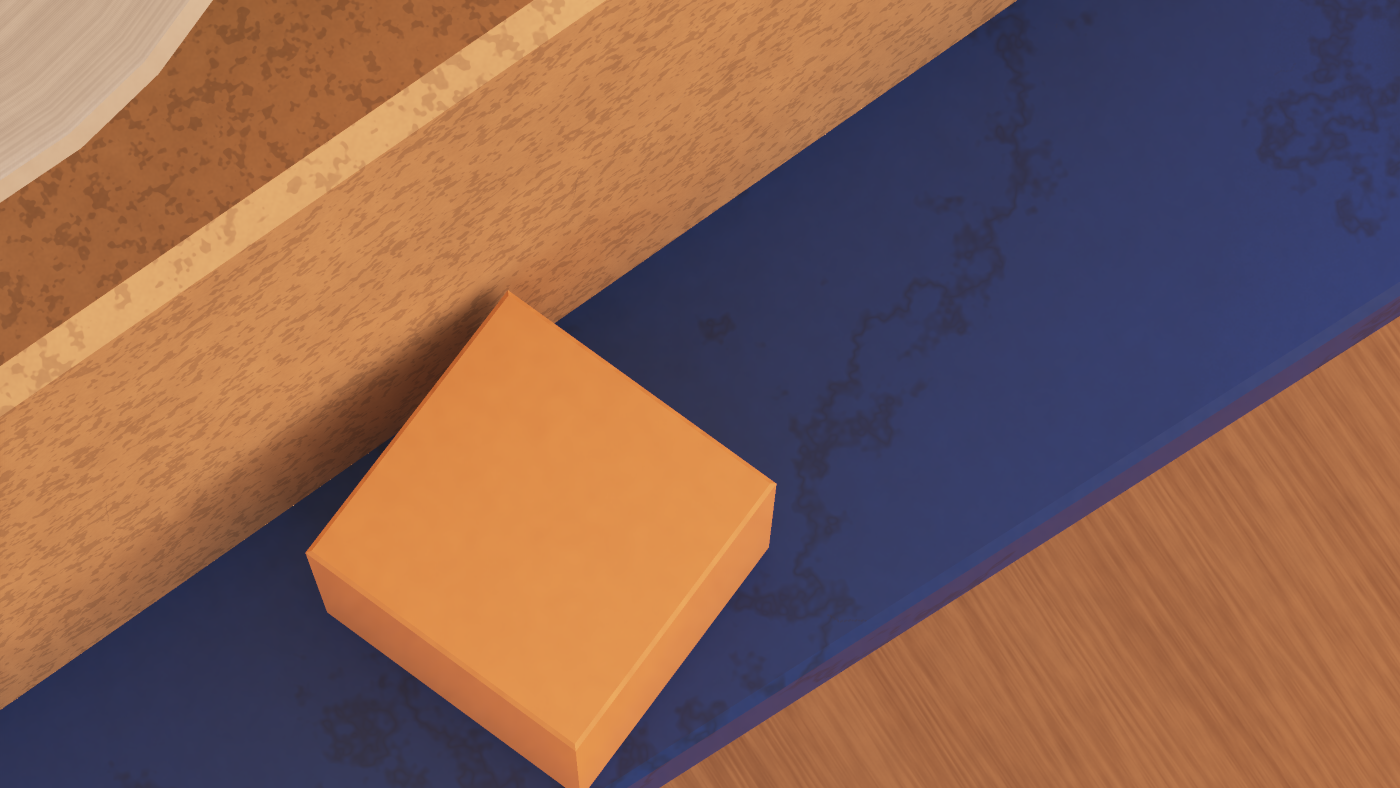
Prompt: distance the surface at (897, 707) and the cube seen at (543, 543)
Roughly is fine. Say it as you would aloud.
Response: seventy centimetres

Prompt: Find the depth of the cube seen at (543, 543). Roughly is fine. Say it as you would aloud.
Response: eighty-two centimetres

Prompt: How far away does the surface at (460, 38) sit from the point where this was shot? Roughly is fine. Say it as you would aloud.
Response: eighty-nine centimetres

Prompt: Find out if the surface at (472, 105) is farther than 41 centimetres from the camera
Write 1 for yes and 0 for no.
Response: 1

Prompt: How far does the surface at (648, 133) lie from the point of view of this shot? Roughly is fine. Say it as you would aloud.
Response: eighty-one centimetres

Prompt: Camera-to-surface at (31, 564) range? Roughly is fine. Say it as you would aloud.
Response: seventy-nine centimetres

